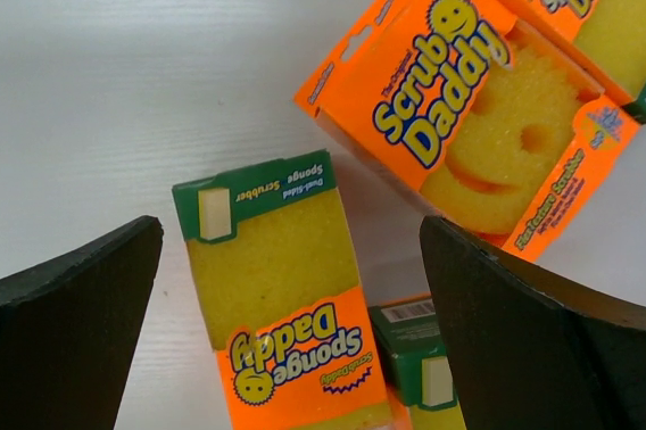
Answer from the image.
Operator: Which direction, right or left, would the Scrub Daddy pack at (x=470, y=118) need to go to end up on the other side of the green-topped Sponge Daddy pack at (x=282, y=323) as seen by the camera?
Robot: left
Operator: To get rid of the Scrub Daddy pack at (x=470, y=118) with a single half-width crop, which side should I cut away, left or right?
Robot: right
